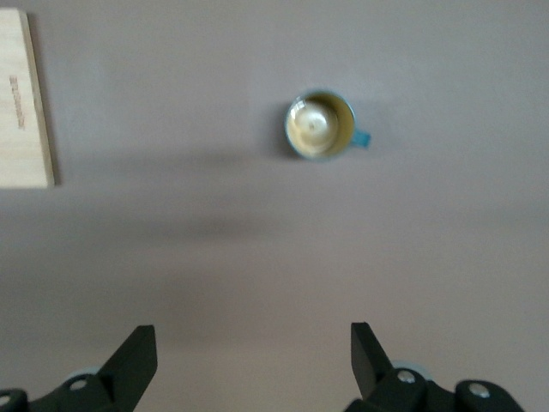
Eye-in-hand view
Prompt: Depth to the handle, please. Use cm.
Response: 45.8

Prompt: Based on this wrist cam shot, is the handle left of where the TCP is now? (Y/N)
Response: N

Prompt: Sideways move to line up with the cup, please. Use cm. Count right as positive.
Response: 7.7

